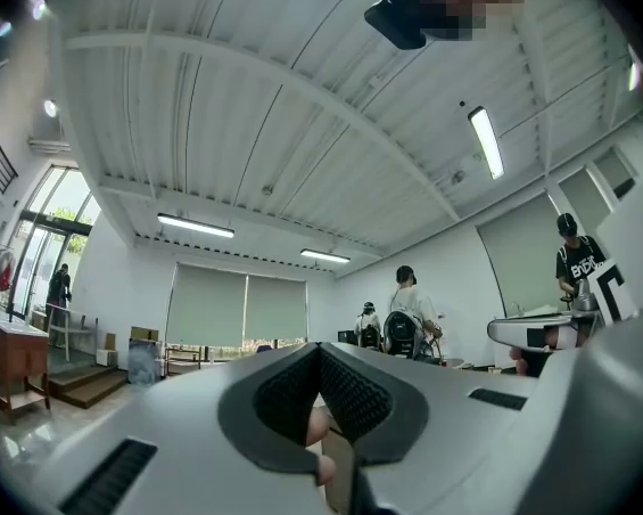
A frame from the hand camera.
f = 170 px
How far back from the lens is the spot at pixel 427,119 in feet?
Answer: 4.1 ft
What's the range from the camera to the spot at pixel 446,160 in feet?
Answer: 5.5 ft
Which is farther from the spot the photo was taken from, the spot at pixel 184,201 or the spot at pixel 224,139?
Answer: the spot at pixel 184,201
Compute the depth of the spot at pixel 257,319 in camera coordinates. I need it in feet.
Answer: 12.5 ft
